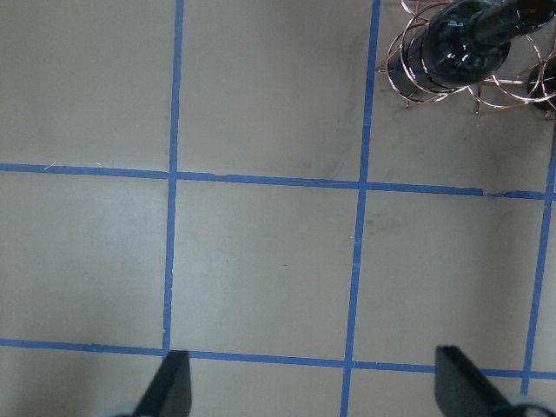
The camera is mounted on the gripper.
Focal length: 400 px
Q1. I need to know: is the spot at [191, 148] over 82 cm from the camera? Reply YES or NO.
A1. NO

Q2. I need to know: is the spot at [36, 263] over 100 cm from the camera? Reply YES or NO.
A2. NO

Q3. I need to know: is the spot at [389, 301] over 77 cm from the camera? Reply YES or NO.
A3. NO

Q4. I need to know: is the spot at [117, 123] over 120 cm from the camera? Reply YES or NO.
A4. NO

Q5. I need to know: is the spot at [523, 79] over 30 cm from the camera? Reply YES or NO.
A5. YES

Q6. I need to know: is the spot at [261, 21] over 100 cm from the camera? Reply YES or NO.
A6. NO

